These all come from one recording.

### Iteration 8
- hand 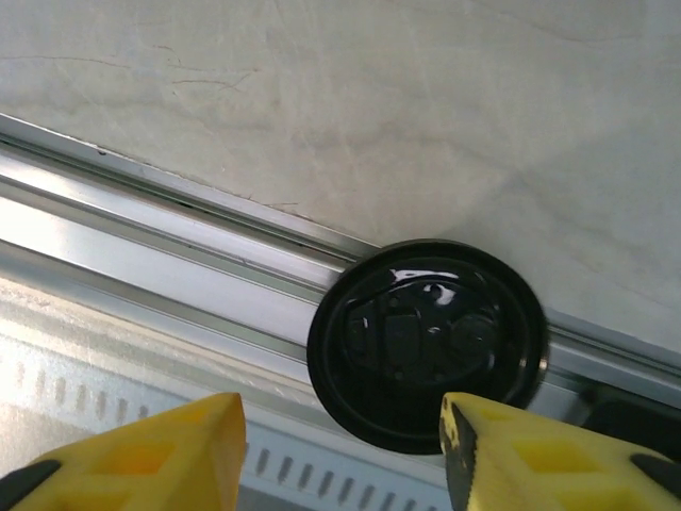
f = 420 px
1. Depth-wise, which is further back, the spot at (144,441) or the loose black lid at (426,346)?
The loose black lid at (426,346)
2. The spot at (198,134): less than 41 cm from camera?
Yes

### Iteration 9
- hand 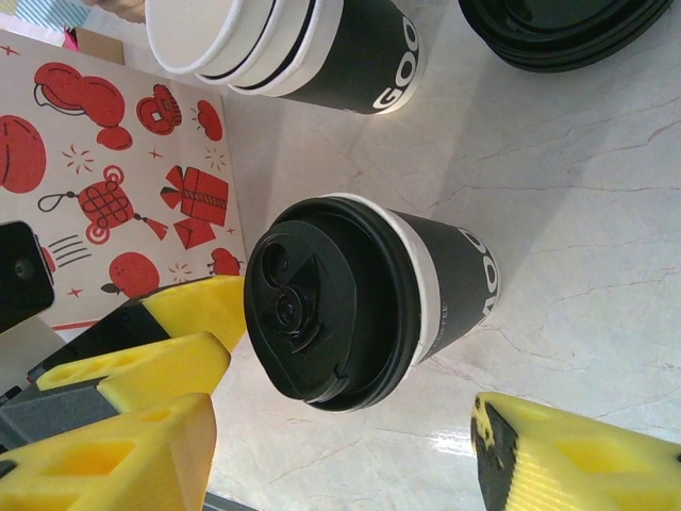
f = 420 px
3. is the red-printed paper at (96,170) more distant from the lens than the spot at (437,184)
Yes
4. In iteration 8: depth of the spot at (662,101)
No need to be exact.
14 cm
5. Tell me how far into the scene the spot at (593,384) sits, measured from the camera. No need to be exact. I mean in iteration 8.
18 cm
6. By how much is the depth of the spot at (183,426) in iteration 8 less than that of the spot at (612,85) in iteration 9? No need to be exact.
13 cm
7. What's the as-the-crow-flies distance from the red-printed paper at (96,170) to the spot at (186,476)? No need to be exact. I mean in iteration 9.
30 cm
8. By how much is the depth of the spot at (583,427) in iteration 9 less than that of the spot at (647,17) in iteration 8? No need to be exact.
6 cm
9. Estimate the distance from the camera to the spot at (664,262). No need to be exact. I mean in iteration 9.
19 cm
